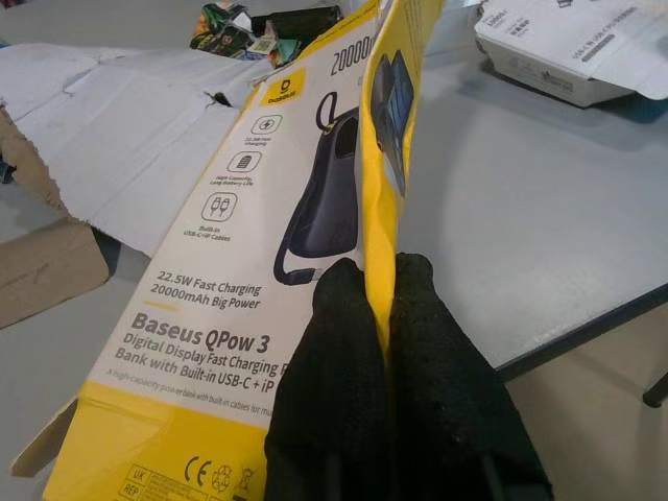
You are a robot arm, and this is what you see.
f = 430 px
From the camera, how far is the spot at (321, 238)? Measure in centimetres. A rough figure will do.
Roughly 13 cm.
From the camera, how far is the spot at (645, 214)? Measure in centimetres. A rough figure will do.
Roughly 19 cm.
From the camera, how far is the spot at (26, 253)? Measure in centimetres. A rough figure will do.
Roughly 22 cm.
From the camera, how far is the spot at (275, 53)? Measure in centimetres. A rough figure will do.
Roughly 29 cm.
